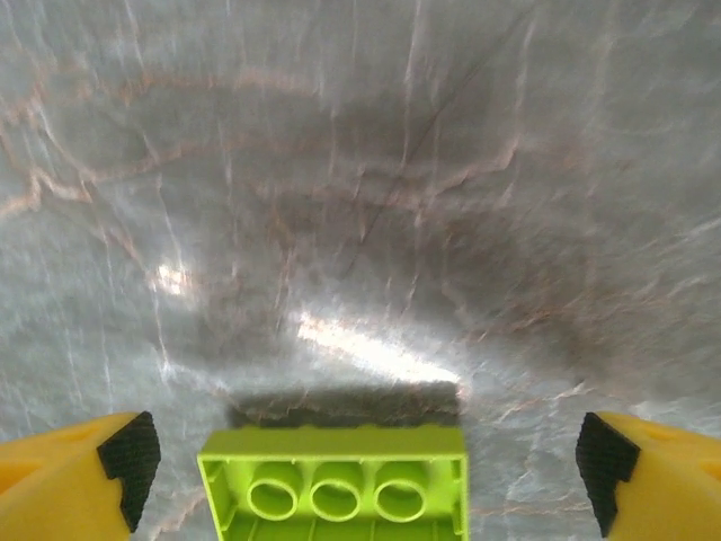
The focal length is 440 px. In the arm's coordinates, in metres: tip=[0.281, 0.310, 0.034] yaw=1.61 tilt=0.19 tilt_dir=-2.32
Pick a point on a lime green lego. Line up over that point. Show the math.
Lime green lego: pixel (309, 484)
Spot straight below the gripper: (376, 385)
Error right in the picture ≈ -0.016 m
Error up in the picture ≈ -0.026 m
Picture right, in the arm's axes = (cos(yaw), sin(yaw)) = (cos(1.61), sin(1.61)) = (-0.039, 0.999)
Picture up, in the arm's axes = (-sin(yaw), cos(yaw)) = (-0.999, -0.039)
Move = error right × picture right + error up × picture up = -0.016 × (-0.039, 0.999) + (-0.026) × (-0.999, -0.039) = (0.027, -0.015) m
New position = tip + move = (0.281, 0.310) + (0.027, -0.015) = (0.308, 0.295) m
Distance to move = √(0.027² + (-0.015)²) = 0.031 m
Lined up before moving (within 0.02 m)? 0.031 ≥ 0.02, so no
